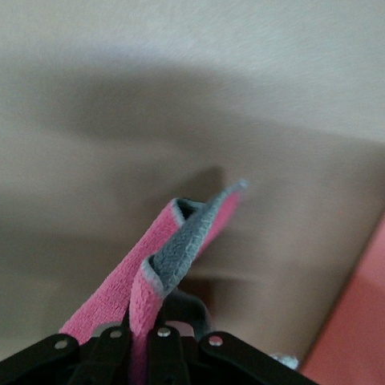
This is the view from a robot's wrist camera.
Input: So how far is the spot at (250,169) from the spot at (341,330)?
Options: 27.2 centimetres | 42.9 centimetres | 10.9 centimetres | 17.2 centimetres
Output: 10.9 centimetres
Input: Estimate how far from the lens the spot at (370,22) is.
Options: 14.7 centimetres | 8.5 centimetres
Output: 14.7 centimetres
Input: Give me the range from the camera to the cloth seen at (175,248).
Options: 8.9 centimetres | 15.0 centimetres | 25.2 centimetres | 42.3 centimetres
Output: 15.0 centimetres
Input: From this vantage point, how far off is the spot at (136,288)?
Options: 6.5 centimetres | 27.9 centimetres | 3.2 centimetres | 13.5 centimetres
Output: 13.5 centimetres
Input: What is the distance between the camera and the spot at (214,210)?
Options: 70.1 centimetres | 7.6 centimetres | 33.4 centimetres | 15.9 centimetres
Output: 15.9 centimetres
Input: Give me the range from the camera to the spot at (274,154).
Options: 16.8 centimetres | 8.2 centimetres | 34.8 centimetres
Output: 16.8 centimetres
